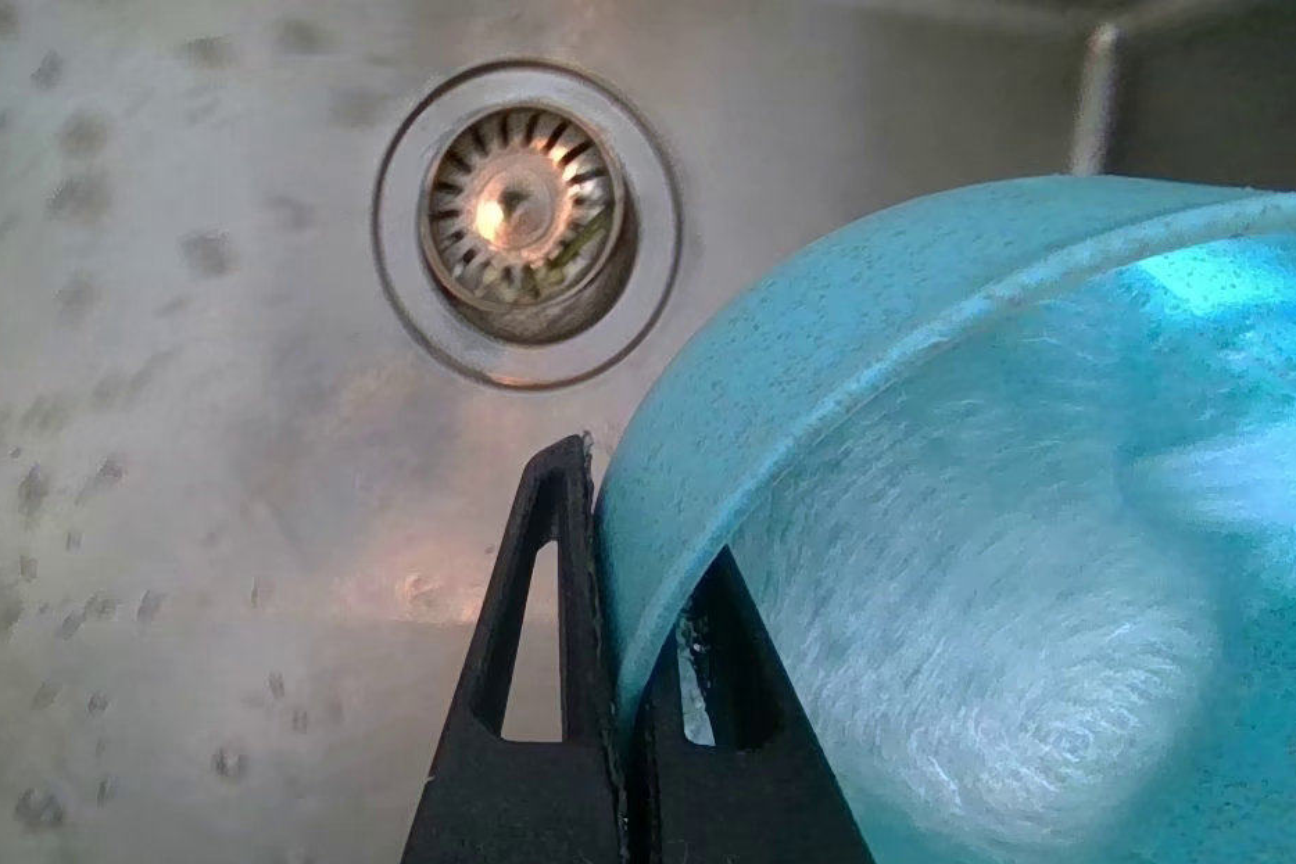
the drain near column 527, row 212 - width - 4.5 in
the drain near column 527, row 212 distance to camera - 12.9 in
